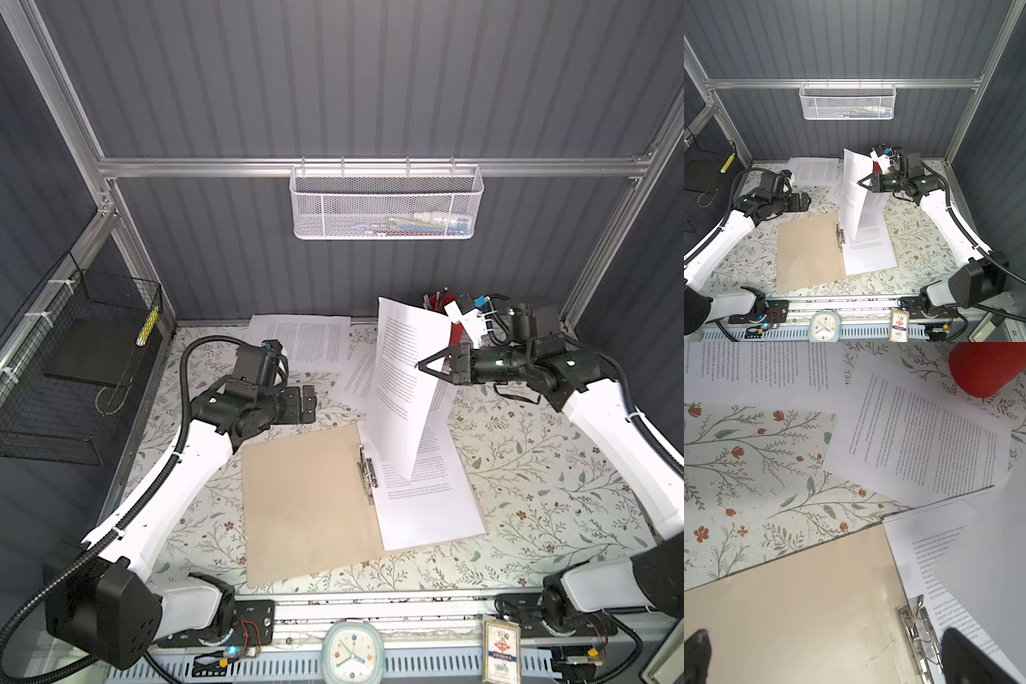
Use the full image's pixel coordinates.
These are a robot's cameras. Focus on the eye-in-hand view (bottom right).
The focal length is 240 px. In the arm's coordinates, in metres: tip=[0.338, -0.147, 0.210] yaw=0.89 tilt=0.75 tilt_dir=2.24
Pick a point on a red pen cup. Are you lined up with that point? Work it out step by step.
Red pen cup: pixel (1004, 345)
Spot straight below the gripper: (791, 599)
Gap right in the picture: about 0.279 m
Gap up in the picture: about 0.311 m
Picture right, in the arm's axes = (cos(yaw), sin(yaw)) = (cos(0.89), sin(0.89)) = (0.629, 0.777)
Picture up, in the arm's axes = (-sin(yaw), cos(yaw)) = (-0.777, 0.629)
Move = gap right * picture right + gap up * picture up = 0.279 * (0.629, 0.777) + 0.311 * (-0.777, 0.629) = (-0.066, 0.412) m
Target = tip + move = (0.338, -0.147) + (-0.066, 0.412) = (0.272, 0.265) m
Length of the move = sqrt((-0.066)^2 + 0.412^2) = 0.417 m
Lined up (within 0.02 m)? 0.417 >= 0.02, so no
